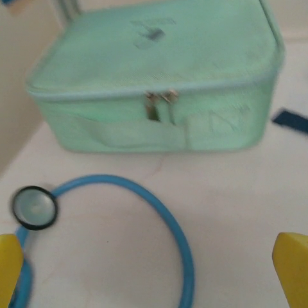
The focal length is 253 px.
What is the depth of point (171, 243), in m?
0.212
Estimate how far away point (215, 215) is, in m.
0.221
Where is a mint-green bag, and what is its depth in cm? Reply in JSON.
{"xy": [154, 83], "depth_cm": 21.6}
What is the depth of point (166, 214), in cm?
22.6
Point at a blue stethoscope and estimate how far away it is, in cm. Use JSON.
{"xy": [162, 210], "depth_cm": 22.9}
